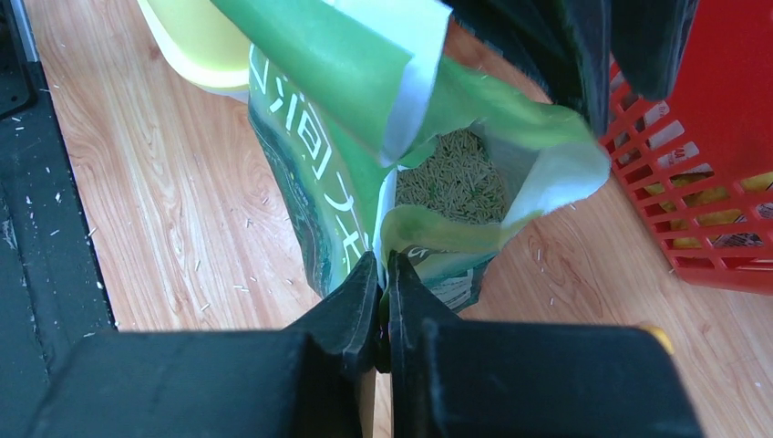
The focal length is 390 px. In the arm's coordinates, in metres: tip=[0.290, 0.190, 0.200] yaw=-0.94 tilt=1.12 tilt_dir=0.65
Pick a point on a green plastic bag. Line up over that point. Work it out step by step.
Green plastic bag: at (358, 96)
Spot straight below the gripper: (386, 292)
Gap right in the picture ≈ 0.005 m (as if seen from straight overhead; perspective puts the point's pixel left of the landing spot)
Gap up in the picture ≈ 0.021 m
Picture right, in the arm's axes = (cos(yaw), sin(yaw)) = (cos(-0.94), sin(-0.94)) = (0.590, -0.808)
Picture up, in the arm's axes = (-sin(yaw), cos(yaw)) = (0.808, 0.590)
Move = gap right · picture right + gap up · picture up = 0.005 · (0.590, -0.808) + 0.021 · (0.808, 0.590) = (0.020, 0.008) m
New position = tip + move = (0.290, 0.190) + (0.020, 0.008) = (0.310, 0.198) m
Distance to move = √(0.020² + 0.008²) = 0.022 m
Lined up already (within 0.02 m)? 0.022 ≥ 0.02, so no
